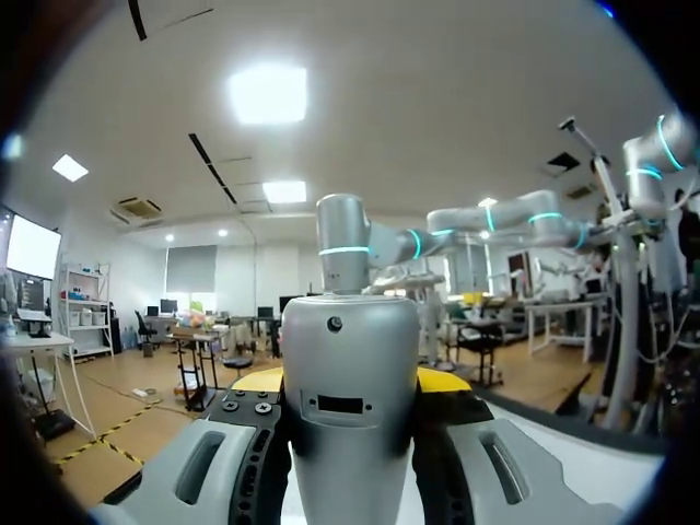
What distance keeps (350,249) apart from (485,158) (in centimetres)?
290.0

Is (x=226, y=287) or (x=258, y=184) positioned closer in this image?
(x=258, y=184)

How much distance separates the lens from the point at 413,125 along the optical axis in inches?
75.72

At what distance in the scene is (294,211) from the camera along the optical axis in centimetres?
389.7

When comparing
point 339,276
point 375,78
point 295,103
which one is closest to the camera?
point 339,276

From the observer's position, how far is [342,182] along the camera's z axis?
307.1cm

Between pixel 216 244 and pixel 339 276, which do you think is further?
pixel 216 244

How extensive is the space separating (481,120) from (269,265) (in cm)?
463.6

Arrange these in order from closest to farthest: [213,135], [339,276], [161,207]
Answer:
[339,276], [213,135], [161,207]

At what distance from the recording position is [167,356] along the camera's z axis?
311.9cm

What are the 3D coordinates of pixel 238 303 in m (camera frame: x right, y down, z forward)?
(-2.518, 0.713, 4.536)

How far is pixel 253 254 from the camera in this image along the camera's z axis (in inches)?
187.57

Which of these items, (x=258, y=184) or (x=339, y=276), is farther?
(x=258, y=184)

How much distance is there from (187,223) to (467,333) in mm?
4943

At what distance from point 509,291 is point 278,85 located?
218.38 inches

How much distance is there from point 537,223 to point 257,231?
182.99 inches

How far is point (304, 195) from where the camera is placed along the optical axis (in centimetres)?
332.1

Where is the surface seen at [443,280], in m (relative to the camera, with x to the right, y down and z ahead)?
(0.838, 0.095, 2.099)

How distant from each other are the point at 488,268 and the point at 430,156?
318.7 cm

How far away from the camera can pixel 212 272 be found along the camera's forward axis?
4461 millimetres

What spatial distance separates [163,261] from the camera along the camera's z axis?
4.081 metres

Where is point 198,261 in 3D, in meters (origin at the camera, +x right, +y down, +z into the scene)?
(-3.562, -0.196, 4.396)

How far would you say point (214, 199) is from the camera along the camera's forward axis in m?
3.008
